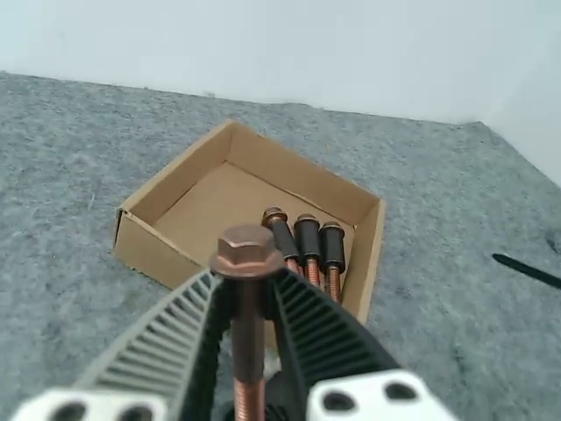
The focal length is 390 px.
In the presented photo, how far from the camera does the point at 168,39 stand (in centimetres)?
36.6

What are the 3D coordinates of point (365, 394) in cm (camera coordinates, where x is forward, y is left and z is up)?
(7.2, -1.5, -3.3)

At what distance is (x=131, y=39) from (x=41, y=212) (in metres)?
0.19

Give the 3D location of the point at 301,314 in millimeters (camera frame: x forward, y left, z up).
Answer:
(99, -5, -25)

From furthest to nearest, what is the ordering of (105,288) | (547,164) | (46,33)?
(547,164), (46,33), (105,288)

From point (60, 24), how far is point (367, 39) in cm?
31.3

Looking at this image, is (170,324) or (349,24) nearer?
(170,324)

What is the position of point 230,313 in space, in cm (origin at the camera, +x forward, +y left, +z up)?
(11.7, 1.5, -3.0)

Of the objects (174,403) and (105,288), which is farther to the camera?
(105,288)

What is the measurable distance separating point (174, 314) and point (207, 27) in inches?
13.43

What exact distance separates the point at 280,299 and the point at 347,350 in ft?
0.08

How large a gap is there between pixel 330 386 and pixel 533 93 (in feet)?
2.30

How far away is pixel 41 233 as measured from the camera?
245 millimetres

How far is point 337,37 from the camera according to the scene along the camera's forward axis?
0.43 metres

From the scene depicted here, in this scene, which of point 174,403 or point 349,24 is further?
point 349,24

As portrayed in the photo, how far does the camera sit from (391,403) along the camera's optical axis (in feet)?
0.23

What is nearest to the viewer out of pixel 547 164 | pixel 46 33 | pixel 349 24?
pixel 46 33

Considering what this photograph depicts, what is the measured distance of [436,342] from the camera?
0.975ft

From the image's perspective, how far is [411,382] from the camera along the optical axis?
0.245 feet

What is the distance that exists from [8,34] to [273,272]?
0.34m

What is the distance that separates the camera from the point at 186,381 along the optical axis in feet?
0.26

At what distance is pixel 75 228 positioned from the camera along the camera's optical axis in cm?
25.6

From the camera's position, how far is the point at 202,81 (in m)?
0.41
